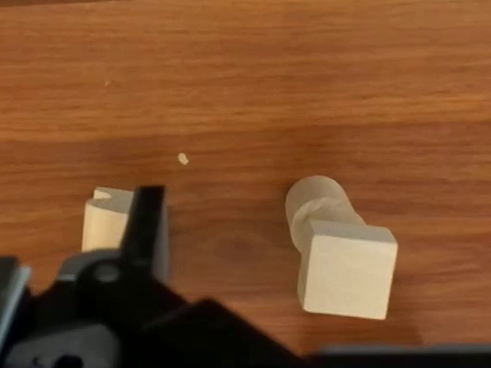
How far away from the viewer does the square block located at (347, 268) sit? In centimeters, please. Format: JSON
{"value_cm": 23.5}
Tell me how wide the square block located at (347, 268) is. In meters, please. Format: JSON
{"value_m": 0.033}
